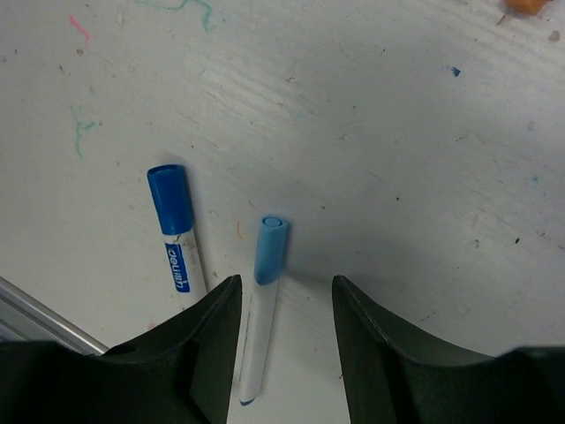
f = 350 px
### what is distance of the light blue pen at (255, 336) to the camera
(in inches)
7.4 inches

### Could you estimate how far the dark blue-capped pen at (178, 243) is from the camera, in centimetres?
16.5 centimetres

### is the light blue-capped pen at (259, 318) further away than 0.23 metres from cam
no

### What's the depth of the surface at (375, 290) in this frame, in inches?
6.1 inches

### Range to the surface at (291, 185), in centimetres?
14.9 centimetres

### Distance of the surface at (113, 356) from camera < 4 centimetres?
no

